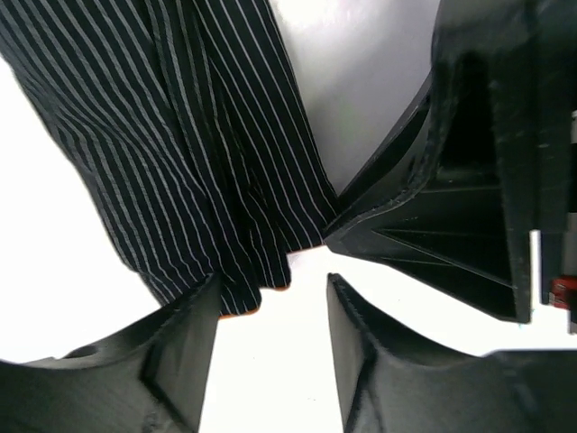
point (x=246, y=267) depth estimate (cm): 14.8
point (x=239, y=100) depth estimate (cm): 13.6
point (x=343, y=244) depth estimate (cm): 14.7
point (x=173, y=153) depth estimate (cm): 12.9
